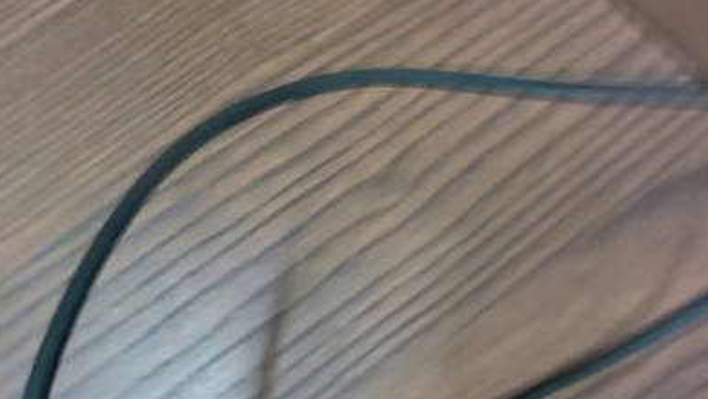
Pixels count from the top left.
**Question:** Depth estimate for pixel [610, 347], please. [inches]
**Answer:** 8.0in

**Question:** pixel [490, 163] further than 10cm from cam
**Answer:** yes

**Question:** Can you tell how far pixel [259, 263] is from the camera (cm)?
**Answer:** 20.7cm

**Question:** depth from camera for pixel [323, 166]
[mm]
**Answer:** 221mm

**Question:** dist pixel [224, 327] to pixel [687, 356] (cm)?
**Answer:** 15.0cm

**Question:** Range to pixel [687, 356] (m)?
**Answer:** 0.203m

